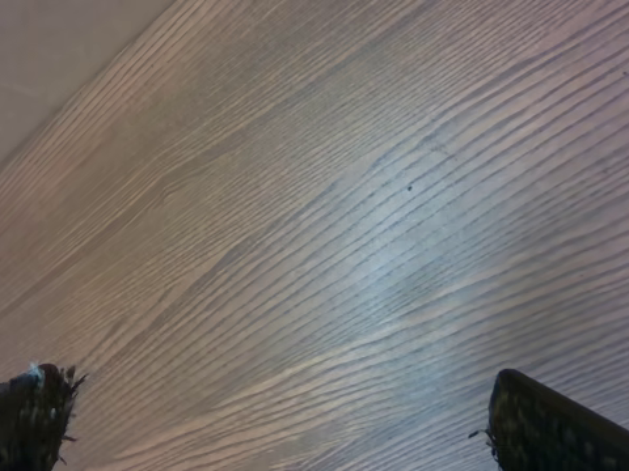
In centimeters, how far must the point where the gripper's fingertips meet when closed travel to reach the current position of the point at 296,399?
29.1

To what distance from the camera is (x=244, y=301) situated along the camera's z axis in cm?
38.5

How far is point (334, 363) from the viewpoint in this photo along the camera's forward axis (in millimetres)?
357

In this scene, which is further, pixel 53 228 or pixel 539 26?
pixel 53 228

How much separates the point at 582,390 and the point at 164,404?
13.87 inches

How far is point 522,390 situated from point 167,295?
0.375 metres

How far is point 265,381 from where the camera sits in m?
0.375

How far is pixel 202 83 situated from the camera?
1.338ft

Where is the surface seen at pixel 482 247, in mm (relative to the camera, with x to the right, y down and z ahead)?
(125, 9, 325)

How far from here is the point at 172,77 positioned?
41.9cm

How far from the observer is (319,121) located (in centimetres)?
36.9

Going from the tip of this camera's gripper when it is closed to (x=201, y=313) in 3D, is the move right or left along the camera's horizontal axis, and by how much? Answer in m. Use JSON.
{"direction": "left", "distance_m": 0.101}

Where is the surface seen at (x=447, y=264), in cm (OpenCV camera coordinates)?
(10.1, 2.2, 33.2)

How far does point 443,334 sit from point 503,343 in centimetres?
4.2

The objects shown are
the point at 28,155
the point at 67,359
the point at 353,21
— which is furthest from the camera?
the point at 28,155

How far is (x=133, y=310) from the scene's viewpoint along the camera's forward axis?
0.424 m

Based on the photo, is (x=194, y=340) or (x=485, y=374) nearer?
(x=485, y=374)

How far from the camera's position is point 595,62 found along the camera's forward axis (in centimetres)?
30.7

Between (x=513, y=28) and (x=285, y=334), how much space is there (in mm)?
301

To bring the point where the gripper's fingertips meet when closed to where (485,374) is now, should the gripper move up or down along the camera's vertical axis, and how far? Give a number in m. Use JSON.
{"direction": "down", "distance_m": 0.068}

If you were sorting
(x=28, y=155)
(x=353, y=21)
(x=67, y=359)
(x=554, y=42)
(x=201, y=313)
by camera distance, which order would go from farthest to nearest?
(x=28, y=155) → (x=67, y=359) → (x=201, y=313) → (x=353, y=21) → (x=554, y=42)

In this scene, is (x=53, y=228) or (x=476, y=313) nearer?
(x=476, y=313)

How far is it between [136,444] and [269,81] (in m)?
0.379

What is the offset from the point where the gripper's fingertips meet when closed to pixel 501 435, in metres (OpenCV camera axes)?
(0.047, 0.009, 0.001)

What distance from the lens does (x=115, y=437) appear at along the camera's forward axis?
0.425 m

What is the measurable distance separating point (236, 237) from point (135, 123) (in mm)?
171

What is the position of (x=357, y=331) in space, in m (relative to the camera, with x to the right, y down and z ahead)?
(0.034, 0.079, 0.352)
